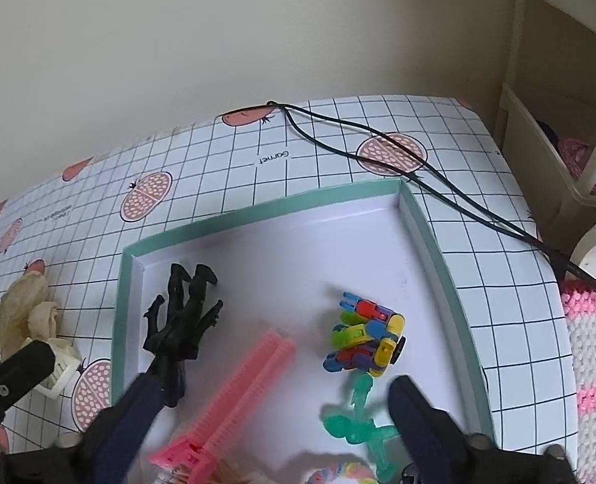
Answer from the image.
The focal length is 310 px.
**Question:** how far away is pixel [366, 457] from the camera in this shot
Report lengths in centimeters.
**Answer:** Estimated at 14.6 cm.

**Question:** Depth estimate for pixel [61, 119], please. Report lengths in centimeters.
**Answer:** It's about 36.7 cm away.

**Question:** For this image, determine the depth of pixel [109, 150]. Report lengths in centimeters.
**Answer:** Estimated at 39.1 cm.

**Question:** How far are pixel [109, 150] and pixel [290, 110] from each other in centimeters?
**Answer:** Approximately 27.3 cm.

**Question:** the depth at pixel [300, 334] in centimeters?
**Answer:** 19.6 cm from the camera.

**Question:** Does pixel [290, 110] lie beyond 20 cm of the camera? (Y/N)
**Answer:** Y

